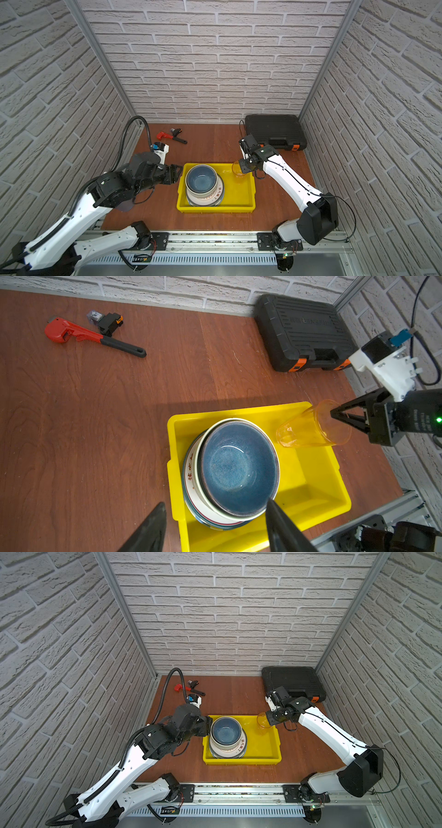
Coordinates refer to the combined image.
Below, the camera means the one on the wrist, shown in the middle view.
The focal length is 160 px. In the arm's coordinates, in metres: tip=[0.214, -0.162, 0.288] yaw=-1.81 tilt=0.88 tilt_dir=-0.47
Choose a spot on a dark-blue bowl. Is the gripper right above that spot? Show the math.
Dark-blue bowl: at (237, 469)
Going straight down, the gripper lands at: (183, 495)
Gap right in the image ≈ 0.098 m
Gap up in the image ≈ 0.042 m
Image right, in the arm's axes = (cos(yaw), sin(yaw)) = (cos(-1.81), sin(-1.81)) = (-0.237, -0.972)
Image up, in the arm's axes = (-sin(yaw), cos(yaw)) = (0.972, -0.237)
Move = gap right × image right + gap up × image up = 0.098 × (-0.237, -0.972) + 0.042 × (0.972, -0.237) = (0.018, -0.105) m
New position = tip + move = (0.214, -0.162) + (0.018, -0.105) = (0.232, -0.267) m
Distance to move = √(0.018² + (-0.105)²) = 0.107 m
Lined up (within 0.02 m)? 0.107 ≥ 0.02, so no
